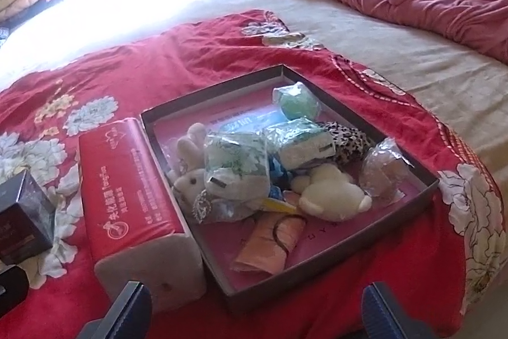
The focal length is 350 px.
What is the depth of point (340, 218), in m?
0.291
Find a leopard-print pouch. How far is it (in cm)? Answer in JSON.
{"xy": [348, 142], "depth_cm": 32.7}
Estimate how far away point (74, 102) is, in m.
0.572
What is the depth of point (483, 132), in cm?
39.7
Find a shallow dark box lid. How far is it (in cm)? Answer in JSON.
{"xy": [426, 181], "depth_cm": 31.7}
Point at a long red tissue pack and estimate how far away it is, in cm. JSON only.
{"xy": [132, 203], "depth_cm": 24.9}
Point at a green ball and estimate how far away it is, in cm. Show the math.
Position in the image: (294, 100)
Edge pixels: (284, 115), (310, 91)
Apparent span = sqrt((310 - 284)^2 + (115 - 91)^2) = 35 px
True span ≈ 4.2 cm
Distance = focal length * true span / apparent span = 350 * 4.2 / 35 = 42.0 cm
